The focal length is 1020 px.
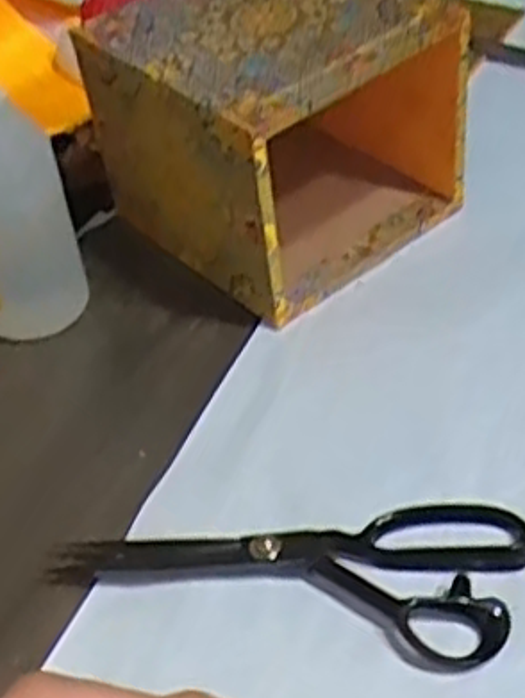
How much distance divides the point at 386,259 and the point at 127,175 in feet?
0.613

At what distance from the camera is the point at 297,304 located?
671 millimetres

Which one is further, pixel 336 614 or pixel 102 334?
pixel 102 334

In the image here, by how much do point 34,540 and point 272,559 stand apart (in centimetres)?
13.6

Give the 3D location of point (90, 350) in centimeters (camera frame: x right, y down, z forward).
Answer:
(-11.1, 0.2, 66.8)

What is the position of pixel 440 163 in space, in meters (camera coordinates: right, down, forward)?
(0.121, -0.125, 0.713)

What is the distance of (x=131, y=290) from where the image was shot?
720 mm

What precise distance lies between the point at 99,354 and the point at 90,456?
8.8 centimetres

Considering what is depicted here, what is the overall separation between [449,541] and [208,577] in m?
0.126

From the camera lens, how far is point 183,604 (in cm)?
51.9

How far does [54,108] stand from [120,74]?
0.226 metres

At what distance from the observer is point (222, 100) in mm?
595

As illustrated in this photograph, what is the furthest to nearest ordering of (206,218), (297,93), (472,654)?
1. (206,218)
2. (297,93)
3. (472,654)

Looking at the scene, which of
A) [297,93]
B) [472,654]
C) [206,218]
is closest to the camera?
[472,654]

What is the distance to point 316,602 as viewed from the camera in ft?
1.671

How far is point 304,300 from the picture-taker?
0.675 meters

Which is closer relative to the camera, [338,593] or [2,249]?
[338,593]

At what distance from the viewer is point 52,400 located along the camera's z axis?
0.633 metres

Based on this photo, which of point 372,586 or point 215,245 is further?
point 215,245

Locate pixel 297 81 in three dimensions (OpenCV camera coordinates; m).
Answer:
(0.020, -0.149, 0.597)

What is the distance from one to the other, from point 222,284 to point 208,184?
83mm

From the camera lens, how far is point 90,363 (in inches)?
25.81

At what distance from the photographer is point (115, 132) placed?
2.288 feet
